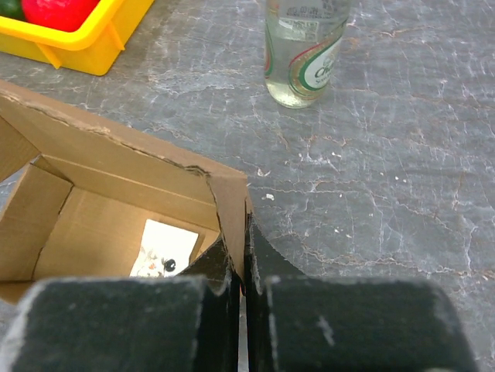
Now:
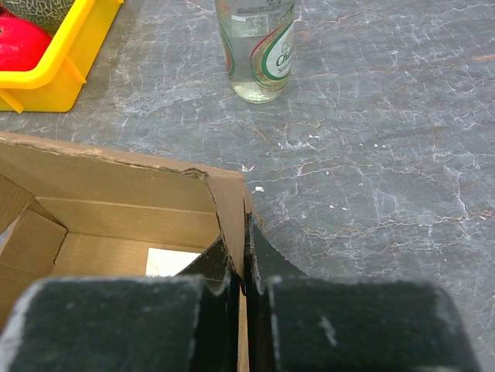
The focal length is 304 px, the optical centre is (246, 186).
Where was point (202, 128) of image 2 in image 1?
[228, 121]
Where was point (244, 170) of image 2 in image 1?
[259, 174]
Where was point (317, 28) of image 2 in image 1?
[368, 37]
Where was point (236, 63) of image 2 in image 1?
[274, 65]
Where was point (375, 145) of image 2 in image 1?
[396, 177]
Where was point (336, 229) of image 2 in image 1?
[335, 254]
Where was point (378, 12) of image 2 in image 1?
[438, 32]
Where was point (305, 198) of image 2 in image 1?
[312, 216]
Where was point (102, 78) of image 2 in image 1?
[141, 47]
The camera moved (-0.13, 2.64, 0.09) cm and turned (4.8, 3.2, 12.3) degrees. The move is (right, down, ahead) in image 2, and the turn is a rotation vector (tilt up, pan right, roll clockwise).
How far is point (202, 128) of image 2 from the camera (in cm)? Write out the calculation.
In image 1: (228, 121)
Lens distortion: small
Corrected for the turn = (228, 121) rotated by (-4.8, -3.2, -12.3) degrees = (201, 154)
Parallax in y = 154 - 128 = 26 px
Pixels from centre = 154 - 186 = -32 px
Depth = (focal length × move down - pixels from centre × move ahead) / parallax = (304 × 2.64 - (-32) × 0.09) / 26 = (802.56 - (-2.88)) / 26 = 805.44 / 26 = 31.0 cm
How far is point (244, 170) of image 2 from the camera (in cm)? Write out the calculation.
In image 1: (259, 174)
Lens distortion: small
Corrected for the turn = (259, 174) rotated by (-4.8, -3.2, -12.3) degrees = (242, 199)
Parallax in y = 199 - 170 = 29 px
Pixels from centre = 199 - 186 = 13 px
Depth = (focal length × move down - pixels from centre × move ahead) / parallax = (304 × 2.64 - 13 × 0.09) / 29 = (802.56 - 1.17) / 29 = 801.39 / 29 = 27.6 cm
